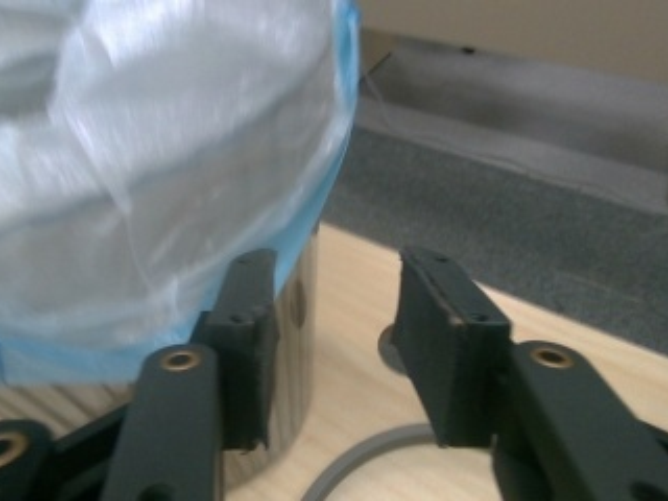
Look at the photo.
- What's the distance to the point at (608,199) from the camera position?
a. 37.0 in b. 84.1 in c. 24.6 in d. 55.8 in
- d
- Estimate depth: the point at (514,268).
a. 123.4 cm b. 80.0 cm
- a
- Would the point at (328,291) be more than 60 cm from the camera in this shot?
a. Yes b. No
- b
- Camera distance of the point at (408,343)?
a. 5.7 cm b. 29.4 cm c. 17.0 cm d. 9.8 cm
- d
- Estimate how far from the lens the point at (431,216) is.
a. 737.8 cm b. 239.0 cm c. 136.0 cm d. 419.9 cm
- c
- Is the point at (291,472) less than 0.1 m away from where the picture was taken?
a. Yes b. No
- b
